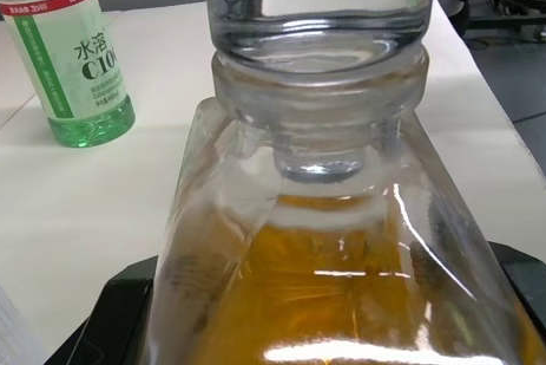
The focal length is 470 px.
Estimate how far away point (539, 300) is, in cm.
6.7
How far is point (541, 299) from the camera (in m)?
0.067
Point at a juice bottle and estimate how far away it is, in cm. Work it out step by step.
Position in the image: (68, 65)
Endpoints: (27, 72), (112, 44)
Size in the image = sqrt((112 - 27)^2 + (72 - 44)^2) = 89 px
Actual size: about 6.0 cm
Distance from the camera = focal length * actual size / size in the image = 470 * 6.0 / 89 = 31.7 cm
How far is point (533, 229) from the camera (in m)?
0.223
